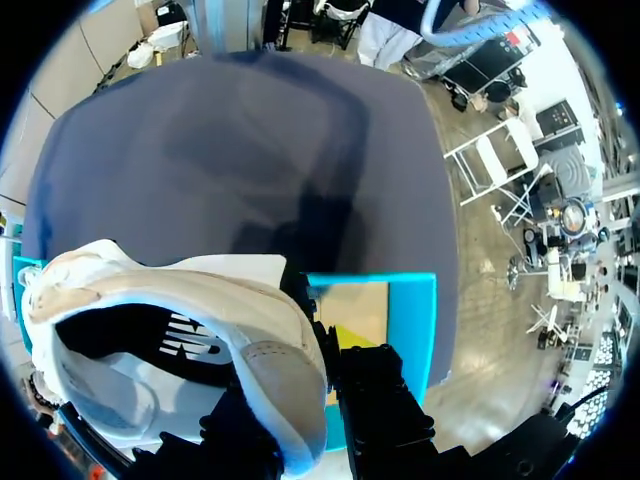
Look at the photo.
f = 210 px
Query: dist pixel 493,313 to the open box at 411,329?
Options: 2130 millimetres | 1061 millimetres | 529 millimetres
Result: 2130 millimetres
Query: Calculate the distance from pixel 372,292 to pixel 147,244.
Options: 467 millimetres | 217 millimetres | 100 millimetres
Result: 467 millimetres
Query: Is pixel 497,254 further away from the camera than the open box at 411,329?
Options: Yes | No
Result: Yes
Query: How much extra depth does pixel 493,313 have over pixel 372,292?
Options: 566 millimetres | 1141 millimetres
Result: 1141 millimetres
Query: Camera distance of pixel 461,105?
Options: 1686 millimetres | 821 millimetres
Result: 1686 millimetres
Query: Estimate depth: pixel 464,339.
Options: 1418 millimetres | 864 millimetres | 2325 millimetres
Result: 1418 millimetres
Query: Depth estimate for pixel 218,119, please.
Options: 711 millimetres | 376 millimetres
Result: 376 millimetres
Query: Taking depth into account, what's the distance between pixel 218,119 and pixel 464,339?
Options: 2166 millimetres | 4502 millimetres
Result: 2166 millimetres
